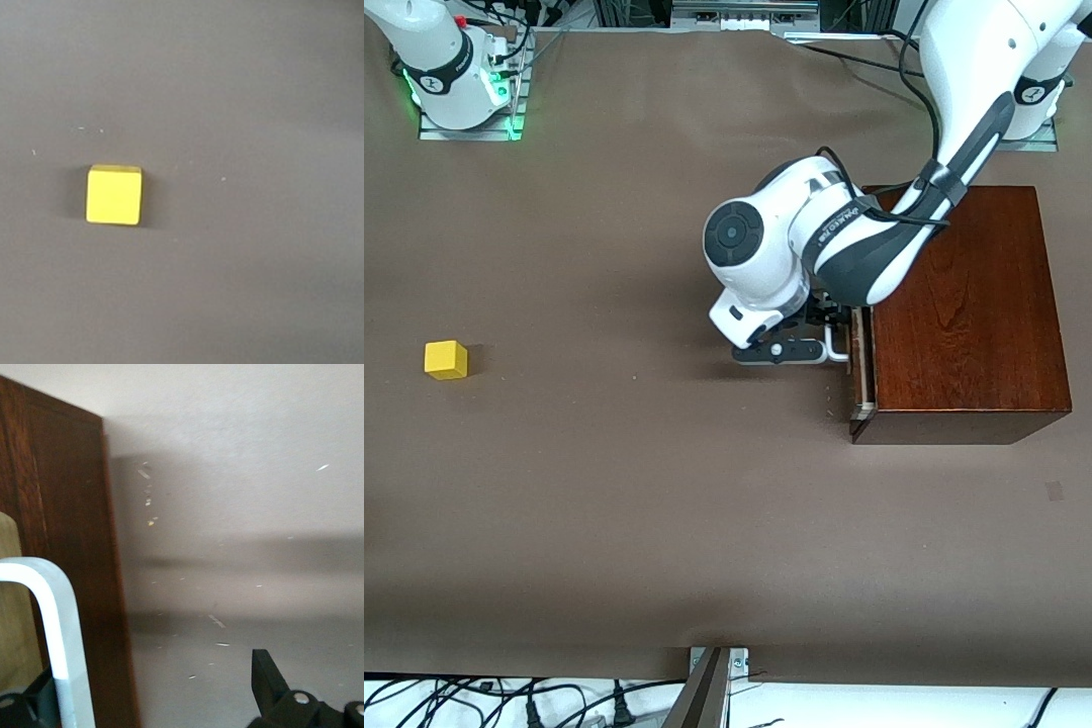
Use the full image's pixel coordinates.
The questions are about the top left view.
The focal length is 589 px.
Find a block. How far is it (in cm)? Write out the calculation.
Location: (114, 193)
Endpoints: (112, 225), (115, 166)
Apparent span = √((115 − 112)² + (225 − 166)²) = 59 px
Actual span ≈ 5.6 cm
Depth = focal length × actual span / apparent span = 589 × 5.6 / 59 = 55.9 cm
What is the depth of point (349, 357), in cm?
61.9
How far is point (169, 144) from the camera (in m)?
0.590
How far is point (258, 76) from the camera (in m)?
0.572
